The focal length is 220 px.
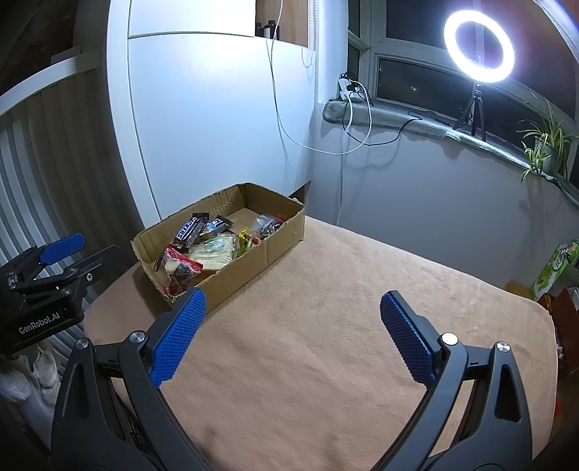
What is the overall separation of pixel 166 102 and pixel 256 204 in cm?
27.1

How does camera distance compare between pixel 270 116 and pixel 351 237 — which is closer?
pixel 351 237

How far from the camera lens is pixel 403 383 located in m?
0.188

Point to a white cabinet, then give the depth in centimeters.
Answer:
(203,127), 39.2 centimeters

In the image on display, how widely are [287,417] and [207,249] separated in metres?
0.252

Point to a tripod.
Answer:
[478,47]

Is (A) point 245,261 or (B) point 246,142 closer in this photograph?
(A) point 245,261

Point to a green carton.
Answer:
(554, 268)

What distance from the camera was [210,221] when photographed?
1.361 feet

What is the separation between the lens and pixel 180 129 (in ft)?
1.146

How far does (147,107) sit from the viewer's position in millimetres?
271

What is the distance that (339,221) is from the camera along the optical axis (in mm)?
922

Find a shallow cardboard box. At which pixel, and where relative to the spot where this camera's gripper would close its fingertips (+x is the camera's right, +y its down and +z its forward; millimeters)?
(253, 261), offset (-52, 7, 170)

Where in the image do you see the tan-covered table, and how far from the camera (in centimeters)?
[326,290], 30.8 centimeters

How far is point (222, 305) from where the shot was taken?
28.2cm

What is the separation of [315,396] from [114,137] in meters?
0.437

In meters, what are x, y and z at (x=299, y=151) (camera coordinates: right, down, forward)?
(0.029, -0.271, 0.750)

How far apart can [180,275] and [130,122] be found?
0.252m

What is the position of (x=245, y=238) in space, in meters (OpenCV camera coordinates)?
(-0.074, 0.014, 0.358)

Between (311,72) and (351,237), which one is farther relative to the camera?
(311,72)

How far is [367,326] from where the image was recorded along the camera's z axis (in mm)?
258

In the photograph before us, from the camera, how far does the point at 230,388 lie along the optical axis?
0.627 ft

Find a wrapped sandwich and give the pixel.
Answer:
(214, 254)
